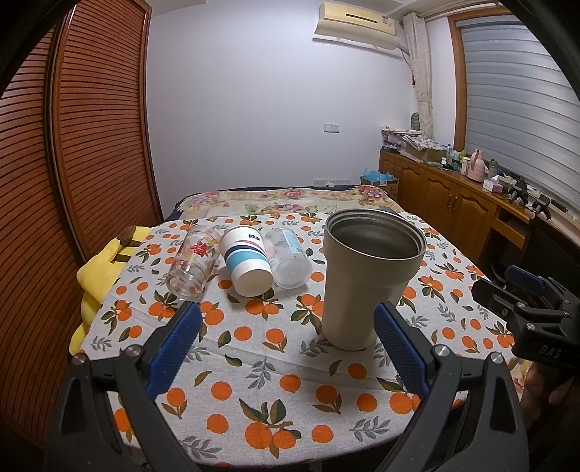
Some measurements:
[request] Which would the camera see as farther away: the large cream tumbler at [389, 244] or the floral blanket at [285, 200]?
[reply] floral blanket
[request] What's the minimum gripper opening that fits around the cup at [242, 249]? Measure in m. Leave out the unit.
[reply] 0.053
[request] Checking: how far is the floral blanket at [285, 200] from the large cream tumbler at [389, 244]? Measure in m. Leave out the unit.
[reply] 1.188
